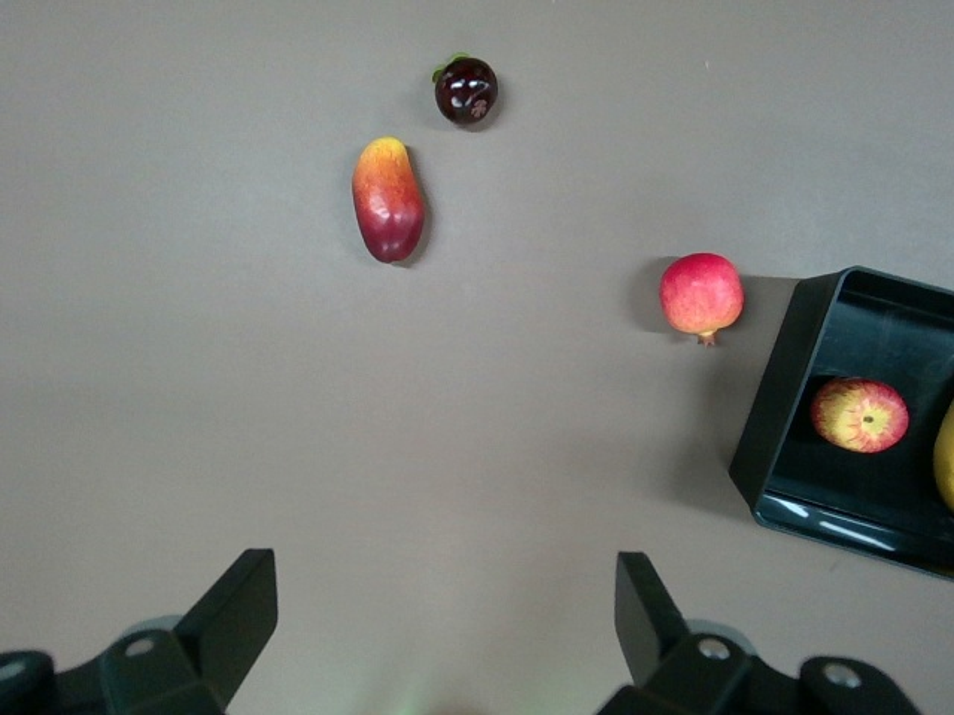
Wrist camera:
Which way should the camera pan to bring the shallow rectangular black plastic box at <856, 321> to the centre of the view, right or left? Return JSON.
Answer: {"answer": "right"}
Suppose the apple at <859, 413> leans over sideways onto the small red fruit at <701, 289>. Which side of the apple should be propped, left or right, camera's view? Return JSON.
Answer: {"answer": "left"}
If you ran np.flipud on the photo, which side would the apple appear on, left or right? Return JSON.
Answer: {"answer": "right"}
